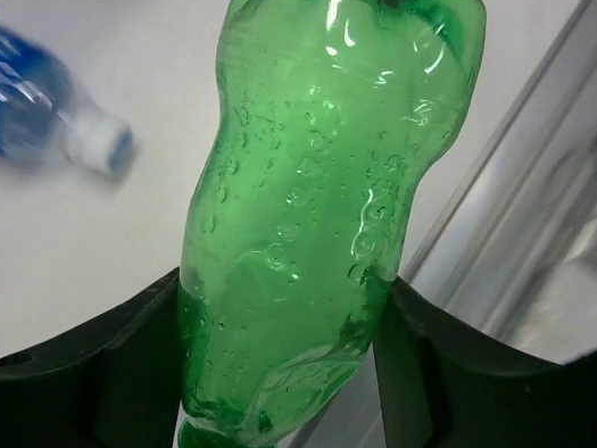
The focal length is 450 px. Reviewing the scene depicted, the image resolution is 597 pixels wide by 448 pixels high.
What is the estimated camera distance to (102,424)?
3.10 inches

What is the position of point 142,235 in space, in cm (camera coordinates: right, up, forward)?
(-9.4, -0.7, 26.7)

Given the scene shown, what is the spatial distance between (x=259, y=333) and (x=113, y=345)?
0.113 feet

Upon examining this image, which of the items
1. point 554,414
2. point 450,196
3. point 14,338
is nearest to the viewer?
point 554,414

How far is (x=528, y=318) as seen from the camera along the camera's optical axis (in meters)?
0.290

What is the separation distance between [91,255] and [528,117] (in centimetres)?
30.0

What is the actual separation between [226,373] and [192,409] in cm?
1.7

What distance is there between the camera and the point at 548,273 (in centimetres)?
29.5

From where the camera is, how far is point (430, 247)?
0.947 feet

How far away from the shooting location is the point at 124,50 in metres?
0.277

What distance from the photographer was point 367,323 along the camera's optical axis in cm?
11.5

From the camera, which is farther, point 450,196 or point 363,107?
point 450,196

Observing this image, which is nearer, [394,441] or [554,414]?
[554,414]

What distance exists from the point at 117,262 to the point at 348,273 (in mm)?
197

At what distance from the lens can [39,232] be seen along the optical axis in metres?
0.260

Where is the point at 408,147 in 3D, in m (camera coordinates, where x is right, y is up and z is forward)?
(0.026, 0.018, 0.107)

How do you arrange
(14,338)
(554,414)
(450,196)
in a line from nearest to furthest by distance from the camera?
1. (554,414)
2. (14,338)
3. (450,196)

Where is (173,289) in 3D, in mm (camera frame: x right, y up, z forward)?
(-35, -18, 123)

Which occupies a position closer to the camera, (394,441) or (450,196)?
(394,441)

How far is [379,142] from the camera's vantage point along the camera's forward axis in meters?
0.103

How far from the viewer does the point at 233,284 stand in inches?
4.21

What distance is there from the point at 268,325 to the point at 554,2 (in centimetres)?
34.1

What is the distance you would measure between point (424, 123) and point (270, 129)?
37 millimetres
